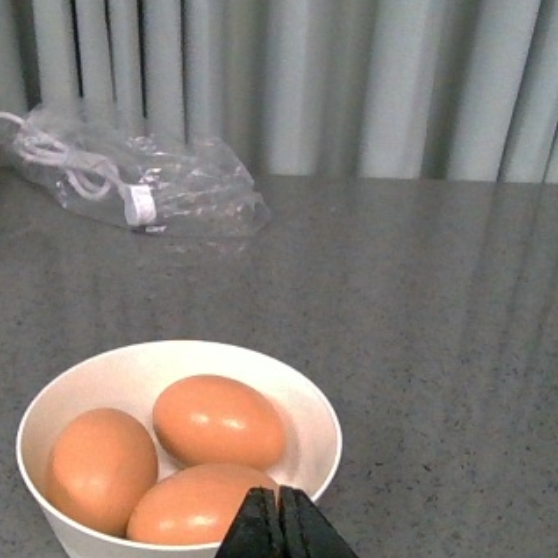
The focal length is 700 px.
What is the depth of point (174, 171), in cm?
52.7
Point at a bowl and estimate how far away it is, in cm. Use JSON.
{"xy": [125, 378], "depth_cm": 30.0}
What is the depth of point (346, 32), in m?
0.614
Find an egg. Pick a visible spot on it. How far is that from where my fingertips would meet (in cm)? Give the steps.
Where the fingertips would meet: at (258, 509), depth ≈ 10.0 cm
Egg: at (211, 418), depth ≈ 27.8 cm
Ahead = object depth − fingertip depth = 27.8 − 10.0 = 17.8 cm
Right of the fingertips ≈ -0.5 cm
Down from the fingertips ≈ 0.4 cm
Straight-line distance = √(ahead² + right² + down²) = √(17.8² + (-0.5)² + 0.4²) = 17.8 cm
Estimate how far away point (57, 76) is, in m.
0.625
